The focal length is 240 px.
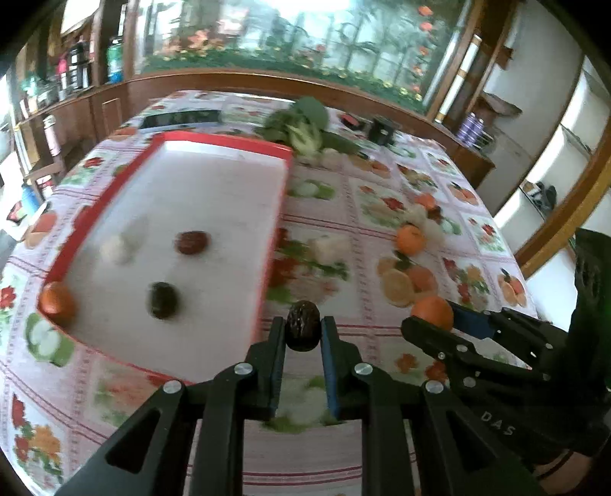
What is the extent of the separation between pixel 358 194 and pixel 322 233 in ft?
0.350

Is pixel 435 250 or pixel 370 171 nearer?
pixel 435 250

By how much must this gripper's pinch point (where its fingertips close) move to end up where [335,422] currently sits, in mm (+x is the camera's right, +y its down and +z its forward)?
(25, 85, 15)

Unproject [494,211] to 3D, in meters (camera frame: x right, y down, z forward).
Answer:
(1.171, -0.311, 1.045)

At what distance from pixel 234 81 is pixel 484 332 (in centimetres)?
132.2

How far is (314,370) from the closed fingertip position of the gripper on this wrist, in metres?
0.062

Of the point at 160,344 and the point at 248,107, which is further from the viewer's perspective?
the point at 248,107

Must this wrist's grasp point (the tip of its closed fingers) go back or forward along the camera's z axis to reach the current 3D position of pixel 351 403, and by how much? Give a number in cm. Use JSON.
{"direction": "back", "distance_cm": 6.5}

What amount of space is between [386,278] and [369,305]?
4.3 centimetres

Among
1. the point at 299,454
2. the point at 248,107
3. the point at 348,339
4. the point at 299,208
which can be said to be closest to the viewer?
the point at 299,454

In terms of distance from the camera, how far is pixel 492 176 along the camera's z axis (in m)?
1.172

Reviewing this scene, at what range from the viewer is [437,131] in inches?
43.27

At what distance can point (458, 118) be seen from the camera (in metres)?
1.094

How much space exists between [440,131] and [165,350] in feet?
5.234

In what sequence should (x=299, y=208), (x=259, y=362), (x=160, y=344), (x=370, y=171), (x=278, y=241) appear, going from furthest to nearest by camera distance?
(x=370, y=171) → (x=299, y=208) → (x=278, y=241) → (x=160, y=344) → (x=259, y=362)

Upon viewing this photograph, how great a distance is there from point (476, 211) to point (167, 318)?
1.825ft

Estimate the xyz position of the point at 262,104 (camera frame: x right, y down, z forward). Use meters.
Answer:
(-0.095, -0.379, 0.462)

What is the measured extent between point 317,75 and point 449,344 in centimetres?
132.7

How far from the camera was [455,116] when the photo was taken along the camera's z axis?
111.3cm

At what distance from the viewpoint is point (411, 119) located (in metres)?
1.103

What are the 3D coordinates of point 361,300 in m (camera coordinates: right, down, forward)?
(0.057, 0.036, 0.216)

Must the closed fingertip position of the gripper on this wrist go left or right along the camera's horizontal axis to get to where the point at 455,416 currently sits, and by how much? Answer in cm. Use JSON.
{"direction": "right", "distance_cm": 4.7}

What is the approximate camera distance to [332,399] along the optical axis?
6.9 centimetres

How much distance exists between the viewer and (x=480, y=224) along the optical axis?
369 millimetres

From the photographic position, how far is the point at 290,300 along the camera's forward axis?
20.0 cm

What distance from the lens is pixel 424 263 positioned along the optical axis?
0.887 feet
